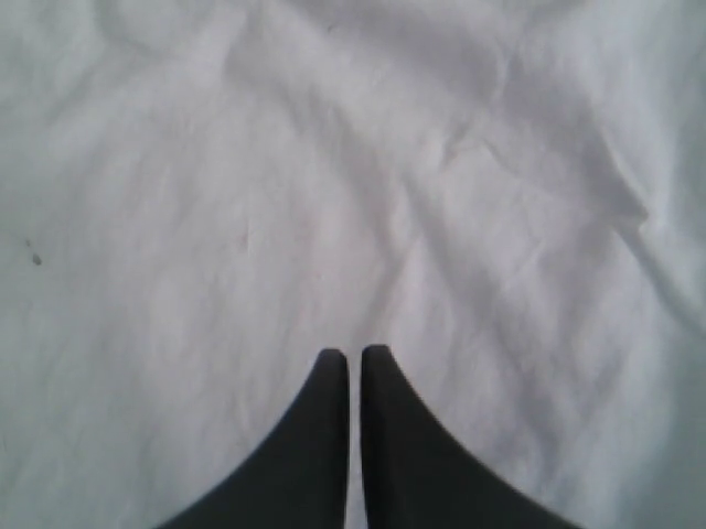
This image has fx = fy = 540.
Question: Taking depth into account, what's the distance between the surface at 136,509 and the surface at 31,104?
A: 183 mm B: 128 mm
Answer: A: 183 mm

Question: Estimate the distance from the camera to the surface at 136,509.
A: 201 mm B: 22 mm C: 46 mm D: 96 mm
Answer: A: 201 mm

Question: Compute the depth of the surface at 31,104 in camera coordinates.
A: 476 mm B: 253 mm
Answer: B: 253 mm

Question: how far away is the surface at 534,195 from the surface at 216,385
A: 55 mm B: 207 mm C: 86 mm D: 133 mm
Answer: D: 133 mm

